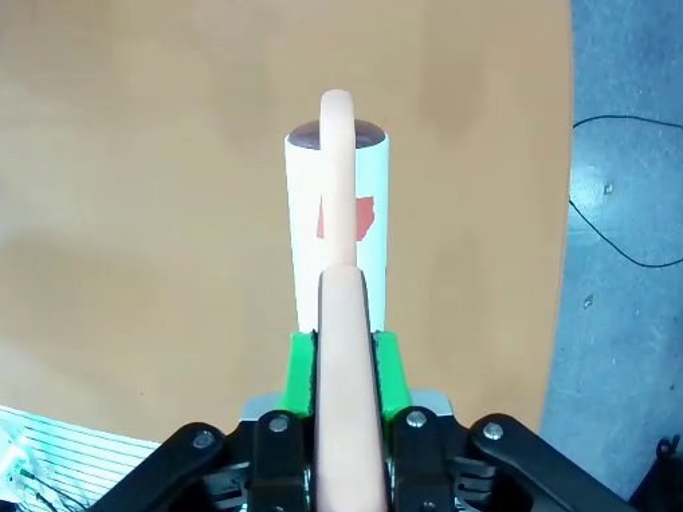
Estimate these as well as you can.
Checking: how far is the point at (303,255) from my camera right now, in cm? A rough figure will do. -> The point at (303,255) sits about 20 centimetres away.
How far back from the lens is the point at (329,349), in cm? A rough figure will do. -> Its depth is about 14 centimetres.
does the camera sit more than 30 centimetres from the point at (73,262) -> yes
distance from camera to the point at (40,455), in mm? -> The depth is 808 millimetres.
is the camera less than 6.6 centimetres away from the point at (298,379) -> no
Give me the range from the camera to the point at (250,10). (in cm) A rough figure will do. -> It's about 37 centimetres away.
